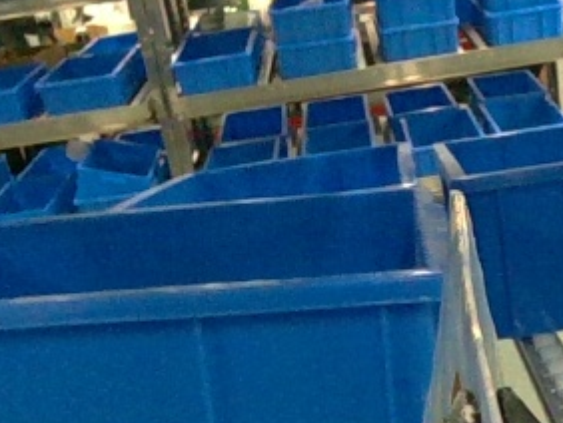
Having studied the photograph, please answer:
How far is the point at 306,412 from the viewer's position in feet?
1.436

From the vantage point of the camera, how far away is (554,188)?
2.433ft

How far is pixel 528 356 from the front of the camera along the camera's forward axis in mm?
731

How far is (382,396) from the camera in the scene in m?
0.425

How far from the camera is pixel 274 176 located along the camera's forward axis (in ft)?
3.524

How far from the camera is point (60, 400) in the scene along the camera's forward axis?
46.5 centimetres

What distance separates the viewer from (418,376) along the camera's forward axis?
41.6cm

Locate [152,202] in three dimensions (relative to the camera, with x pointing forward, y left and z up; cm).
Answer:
(96.3, 14.4, 1.0)

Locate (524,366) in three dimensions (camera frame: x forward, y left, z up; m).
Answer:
(0.746, -0.232, -0.148)

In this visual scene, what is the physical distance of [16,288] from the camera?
82.5cm

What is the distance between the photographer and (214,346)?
43.9cm
